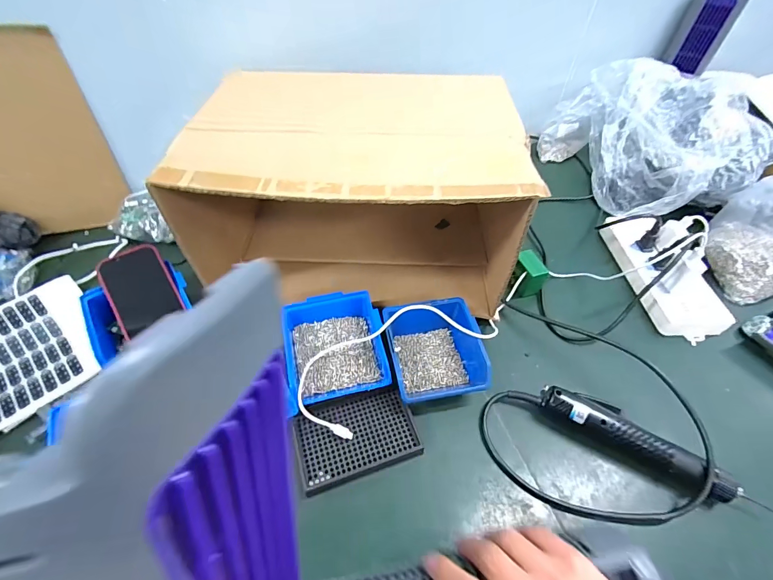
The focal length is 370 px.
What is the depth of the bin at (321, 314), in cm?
46.3
